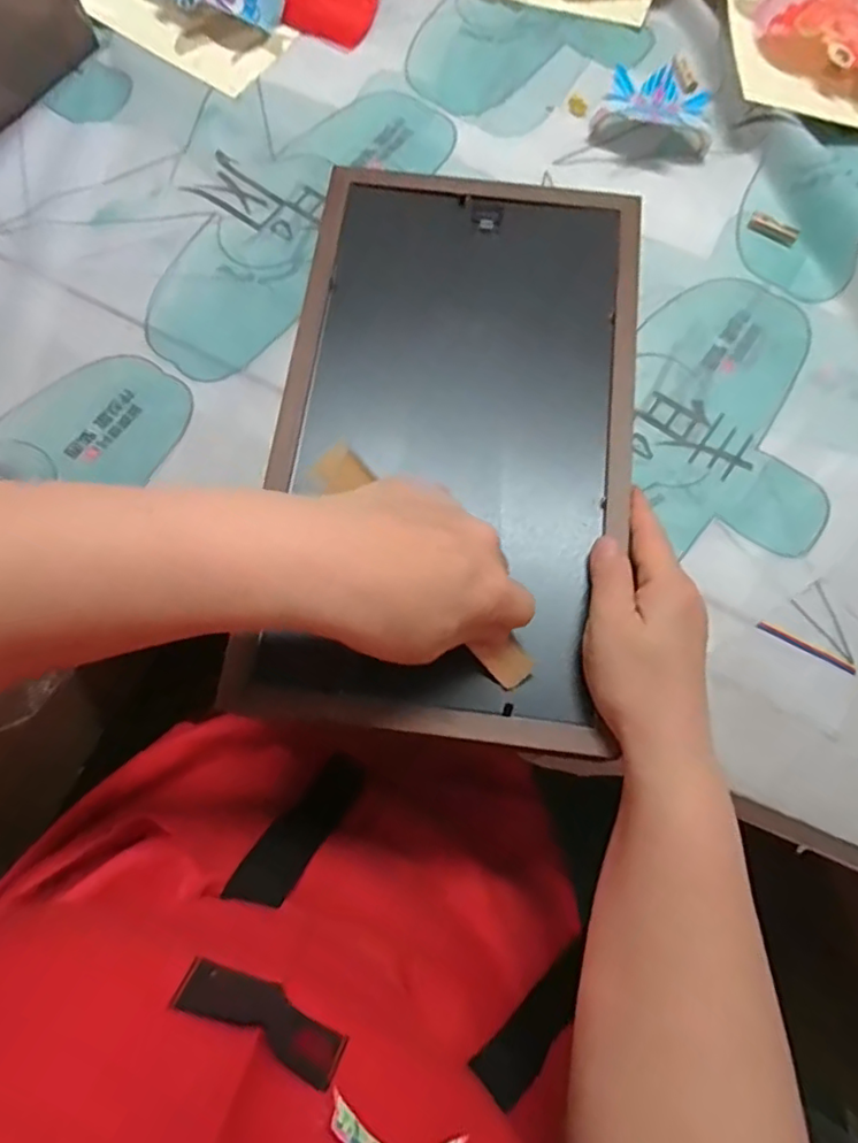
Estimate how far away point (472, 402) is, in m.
0.38
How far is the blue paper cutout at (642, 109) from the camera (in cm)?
51.1
